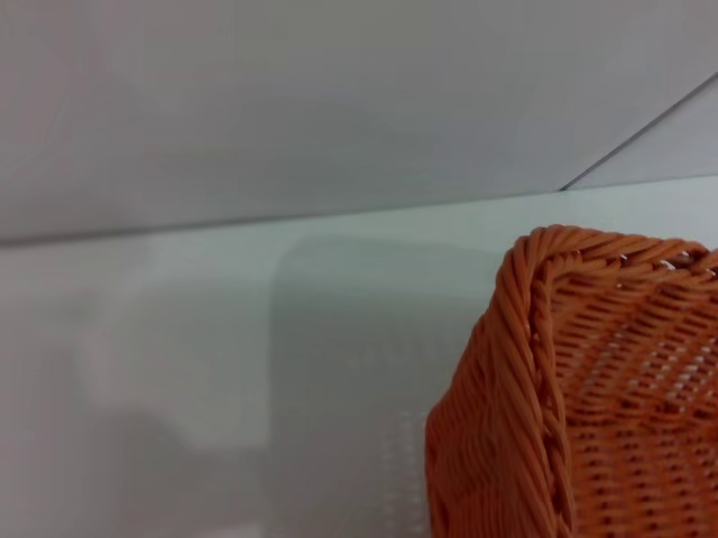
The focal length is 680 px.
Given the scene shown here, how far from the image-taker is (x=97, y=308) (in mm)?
314

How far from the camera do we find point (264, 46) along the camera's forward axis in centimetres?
22.7

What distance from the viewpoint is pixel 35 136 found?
249 millimetres

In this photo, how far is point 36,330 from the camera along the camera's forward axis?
30.3 centimetres

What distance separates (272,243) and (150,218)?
0.059 m

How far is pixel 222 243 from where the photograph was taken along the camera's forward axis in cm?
33.1

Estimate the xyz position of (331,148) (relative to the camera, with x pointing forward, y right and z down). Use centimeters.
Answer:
(29.8, -0.9, -5.4)

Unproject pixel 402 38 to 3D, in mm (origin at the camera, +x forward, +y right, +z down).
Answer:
(238, 18, -81)

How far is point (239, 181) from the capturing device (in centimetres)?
30.9

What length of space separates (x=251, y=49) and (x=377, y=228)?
155 millimetres

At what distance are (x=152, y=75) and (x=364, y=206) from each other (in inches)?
6.10

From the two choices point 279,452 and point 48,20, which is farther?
point 279,452

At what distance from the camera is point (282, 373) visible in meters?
0.315

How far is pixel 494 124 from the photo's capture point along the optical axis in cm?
31.6

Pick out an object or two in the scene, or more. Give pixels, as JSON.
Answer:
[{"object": "basket", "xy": [583, 392]}]

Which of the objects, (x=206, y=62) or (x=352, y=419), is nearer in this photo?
(x=206, y=62)

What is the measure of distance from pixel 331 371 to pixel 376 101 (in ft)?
0.422
